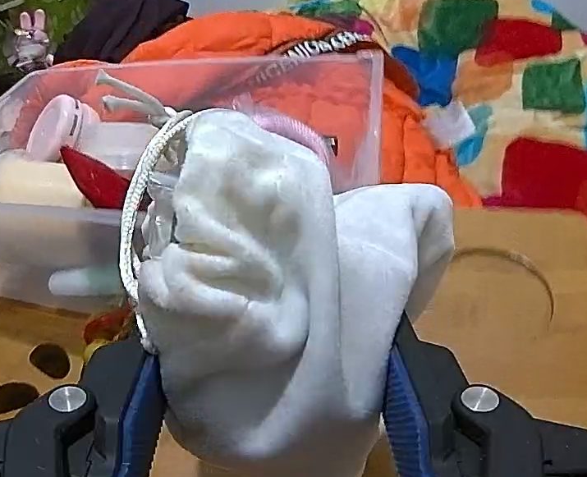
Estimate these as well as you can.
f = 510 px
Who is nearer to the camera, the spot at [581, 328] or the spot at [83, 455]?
Going with the spot at [83, 455].
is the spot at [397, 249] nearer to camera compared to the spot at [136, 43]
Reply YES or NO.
YES
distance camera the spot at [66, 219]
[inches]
Roughly 7.6 inches from the viewpoint.
